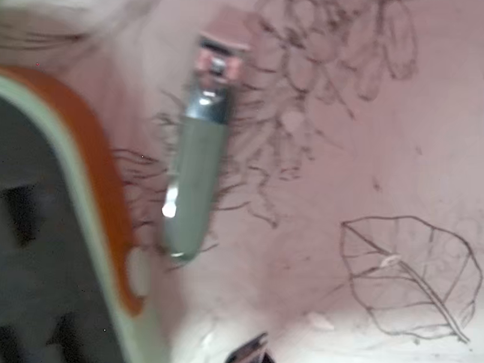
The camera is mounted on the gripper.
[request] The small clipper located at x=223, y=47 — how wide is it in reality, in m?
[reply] 0.011m
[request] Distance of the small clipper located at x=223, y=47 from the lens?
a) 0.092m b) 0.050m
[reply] a) 0.092m
